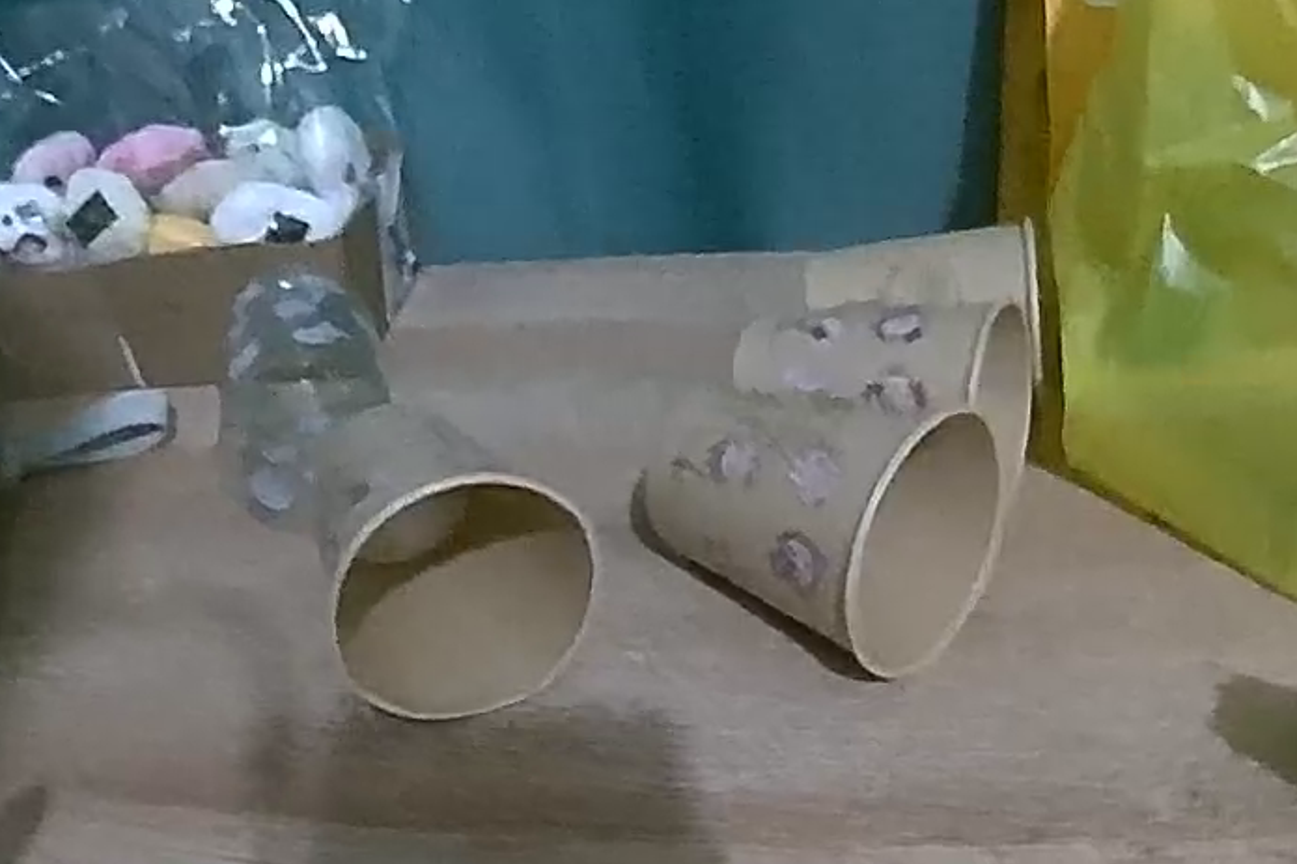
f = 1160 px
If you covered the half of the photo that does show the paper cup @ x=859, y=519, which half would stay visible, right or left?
Left.
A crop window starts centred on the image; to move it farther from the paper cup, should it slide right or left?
Left.
